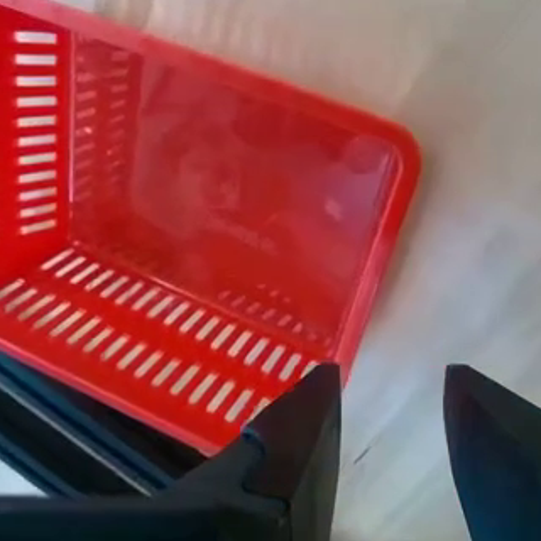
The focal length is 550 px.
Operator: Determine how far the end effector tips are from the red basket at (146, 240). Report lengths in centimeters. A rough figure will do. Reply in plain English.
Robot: Measured at the fingertips, my distance to the red basket at (146, 240) is 15 centimeters.
